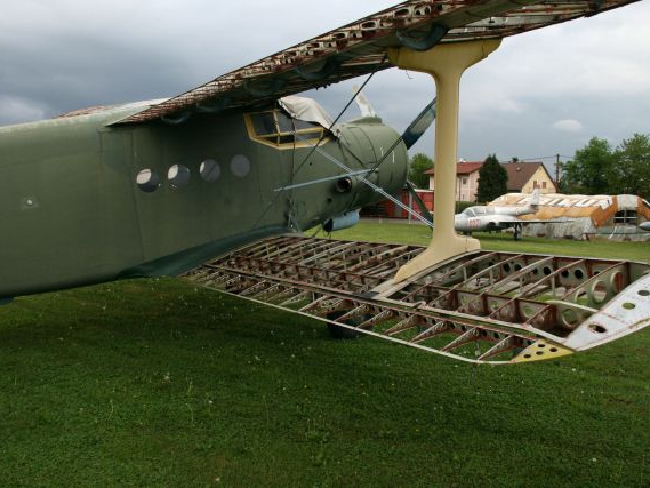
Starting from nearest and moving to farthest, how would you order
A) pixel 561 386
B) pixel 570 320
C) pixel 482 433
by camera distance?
pixel 570 320 < pixel 482 433 < pixel 561 386

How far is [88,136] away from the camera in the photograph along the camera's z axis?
19.8ft

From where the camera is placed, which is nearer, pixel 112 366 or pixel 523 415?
pixel 523 415

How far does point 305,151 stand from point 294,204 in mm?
807

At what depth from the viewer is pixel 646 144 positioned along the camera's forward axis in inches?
2261

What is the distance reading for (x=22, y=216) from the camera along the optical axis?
576 cm

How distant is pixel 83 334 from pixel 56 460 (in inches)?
145

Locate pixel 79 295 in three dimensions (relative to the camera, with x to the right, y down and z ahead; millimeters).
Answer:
(-4804, 1005, 10075)

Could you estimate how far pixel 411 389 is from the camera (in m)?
5.57

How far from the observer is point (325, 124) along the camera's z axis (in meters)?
8.02

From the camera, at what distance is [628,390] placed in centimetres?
567

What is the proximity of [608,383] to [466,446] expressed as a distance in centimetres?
248

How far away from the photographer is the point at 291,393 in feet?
17.7

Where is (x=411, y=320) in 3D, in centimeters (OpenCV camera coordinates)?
(66, 58, 395)

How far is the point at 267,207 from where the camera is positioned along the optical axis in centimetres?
744

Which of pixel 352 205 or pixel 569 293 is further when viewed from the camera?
pixel 352 205

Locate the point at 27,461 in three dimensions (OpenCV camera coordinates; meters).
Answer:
(-2.34, 1.71, 4.04)

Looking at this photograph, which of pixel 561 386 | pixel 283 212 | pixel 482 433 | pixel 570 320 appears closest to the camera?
pixel 570 320

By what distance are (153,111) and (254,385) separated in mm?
3262

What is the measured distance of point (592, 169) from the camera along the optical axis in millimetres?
73719

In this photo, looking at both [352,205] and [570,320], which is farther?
[352,205]

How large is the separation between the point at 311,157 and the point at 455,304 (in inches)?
167

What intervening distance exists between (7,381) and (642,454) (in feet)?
20.4
